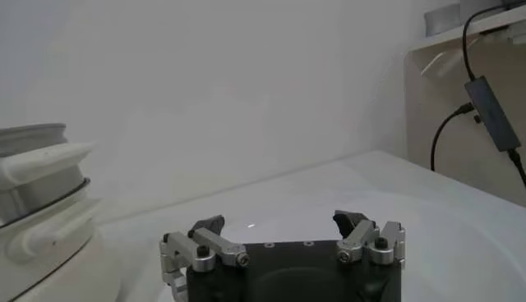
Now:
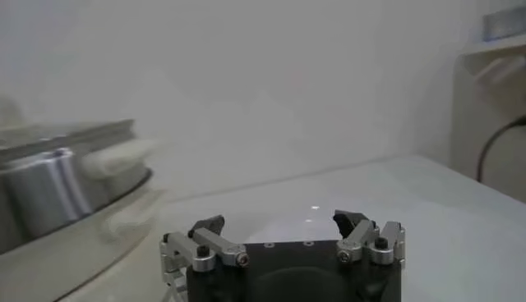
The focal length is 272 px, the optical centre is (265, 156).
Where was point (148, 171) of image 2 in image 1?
[84, 179]
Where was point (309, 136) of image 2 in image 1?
[268, 136]
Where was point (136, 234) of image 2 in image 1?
[62, 250]
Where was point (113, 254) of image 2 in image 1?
[30, 276]
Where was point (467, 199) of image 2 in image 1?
[419, 188]
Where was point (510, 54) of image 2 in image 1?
[450, 48]
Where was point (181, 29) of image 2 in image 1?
[127, 30]
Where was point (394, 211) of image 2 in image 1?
[351, 204]
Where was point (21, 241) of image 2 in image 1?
out of view
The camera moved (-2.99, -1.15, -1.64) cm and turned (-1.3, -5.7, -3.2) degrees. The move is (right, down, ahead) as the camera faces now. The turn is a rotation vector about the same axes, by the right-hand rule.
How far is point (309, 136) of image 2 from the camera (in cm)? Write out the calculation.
Same point in image 1: (268, 136)
Lens distortion: small
Without the rotation = (268, 136) rotated by (1.3, 5.7, 3.2) degrees = (297, 131)
Shift in x = 297 - 309 = -12 px
Pixels from centre = 297 - 265 = 32 px
Depth = (focal length * move right - pixels from centre * move ahead) / shift = (272 * (-2.99) - 32 * (-1.64)) / (-12) = (-813.28 - (-52.48)) / (-12) = -760.8 / (-12) = 63.4 cm
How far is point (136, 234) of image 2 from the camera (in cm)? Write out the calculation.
Same point in image 1: (62, 250)
Lens distortion: small
Without the rotation = (62, 250) rotated by (1.3, 5.7, 3.2) degrees = (98, 227)
Shift in x = 98 - 136 = -38 px
Pixels from centre = 98 - 265 = -167 px
Depth = (focal length * move right - pixels from centre * move ahead) / shift = (272 * (-2.99) - (-167) * (-1.64)) / (-38) = (-813.28 - 273.88) / (-38) = -1087.16 / (-38) = 28.6 cm
